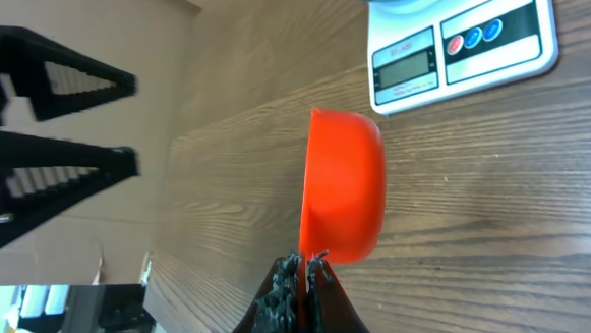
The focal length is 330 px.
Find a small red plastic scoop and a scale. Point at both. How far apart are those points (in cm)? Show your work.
Small red plastic scoop: pixel (343, 213), depth ≈ 11.2 cm
Scale: pixel (462, 39), depth ≈ 26.0 cm
Difference across the image ≈ 15.6 cm
Depth difference = 26.0 - 11.2 = 14.8 cm
Straight-line distance = sqrt(difference across the image^2 + depth difference^2) = sqrt(15.6^2 + 14.8^2) = 21.5 cm
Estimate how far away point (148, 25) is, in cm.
84.9
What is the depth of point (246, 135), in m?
0.559
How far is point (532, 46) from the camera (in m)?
0.222
